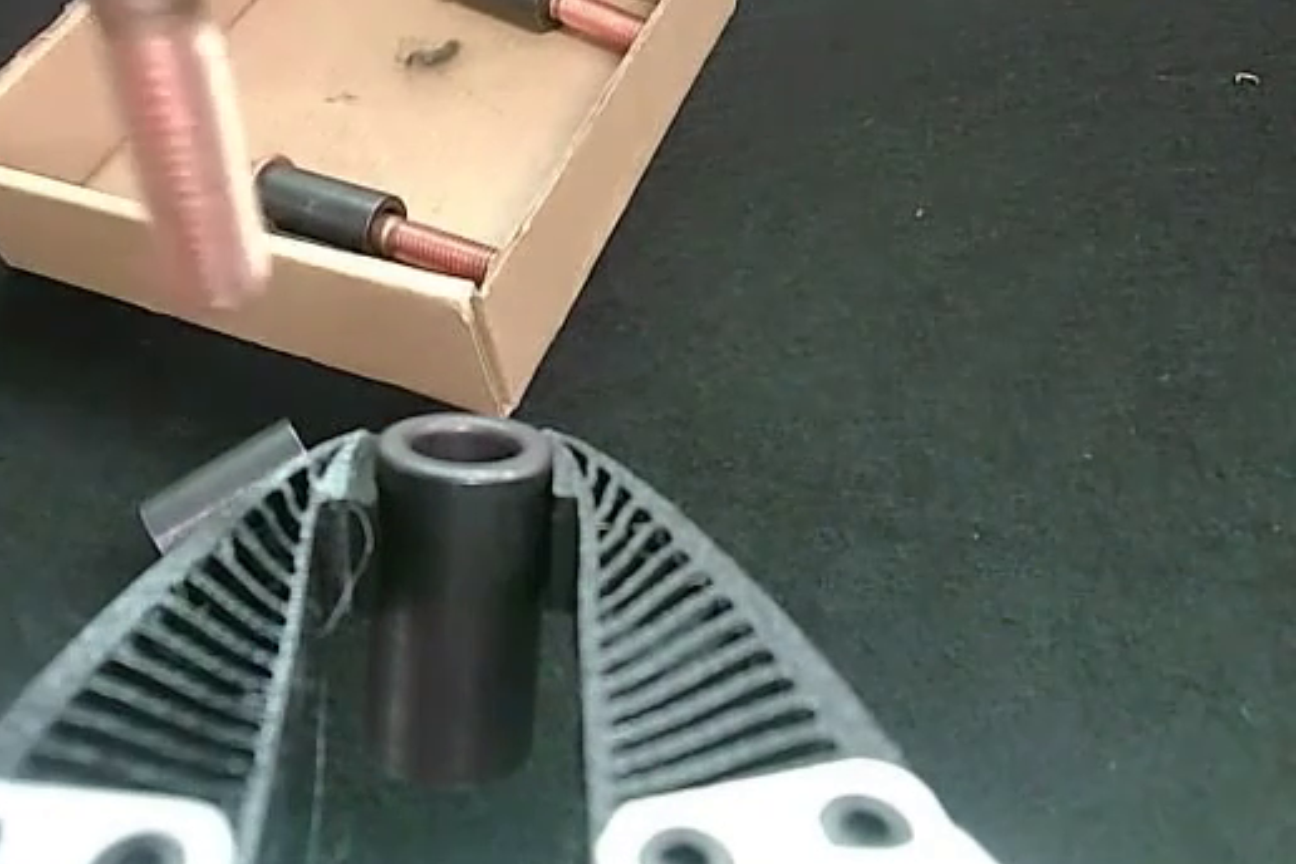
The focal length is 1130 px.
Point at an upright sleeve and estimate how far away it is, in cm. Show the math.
Position in the image: (455, 573)
Endpoints: (455, 785), (467, 416)
Span in pixels = sqrt((467 - 455)**2 + (785 - 416)**2) = 369 px
True span ~ 4.1 cm
Depth = focal length * true span / span in pixels = 1130 * 4.1 / 369 = 12.6 cm
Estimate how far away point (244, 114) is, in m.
0.331
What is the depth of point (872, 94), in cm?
29.6
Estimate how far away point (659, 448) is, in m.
0.236
